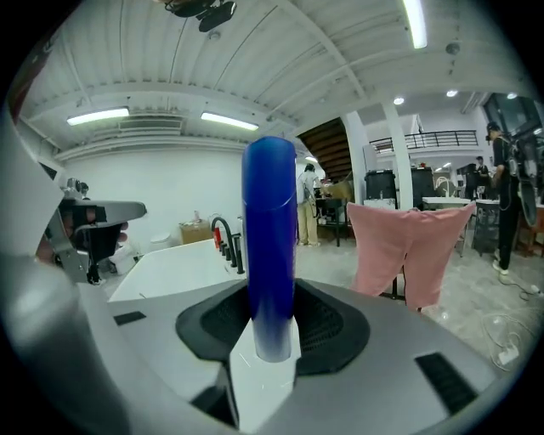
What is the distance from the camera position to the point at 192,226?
2227 millimetres

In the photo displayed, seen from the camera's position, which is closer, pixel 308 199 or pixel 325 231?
pixel 308 199

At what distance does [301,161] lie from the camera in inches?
207.16

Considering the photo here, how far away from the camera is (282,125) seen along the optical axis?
2.970 m

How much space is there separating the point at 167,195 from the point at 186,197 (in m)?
0.467

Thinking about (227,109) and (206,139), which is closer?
(227,109)

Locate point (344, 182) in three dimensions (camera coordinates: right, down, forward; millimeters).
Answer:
(1459, -675, 2430)

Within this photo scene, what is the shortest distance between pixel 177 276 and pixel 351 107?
148.79 inches

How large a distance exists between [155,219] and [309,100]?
4202 mm

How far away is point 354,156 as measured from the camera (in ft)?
7.625

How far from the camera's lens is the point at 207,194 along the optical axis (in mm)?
3106

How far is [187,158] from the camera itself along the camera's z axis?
269.6 cm

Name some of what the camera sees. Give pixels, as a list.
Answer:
- smooth blue bottle [269, 239]

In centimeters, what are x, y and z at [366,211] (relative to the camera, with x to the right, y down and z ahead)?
(41.5, -1.6, 50.5)

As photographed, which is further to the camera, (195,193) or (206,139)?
(195,193)

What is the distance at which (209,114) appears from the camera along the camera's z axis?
1715mm

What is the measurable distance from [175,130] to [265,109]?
1.927 m

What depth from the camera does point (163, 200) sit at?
2.420m
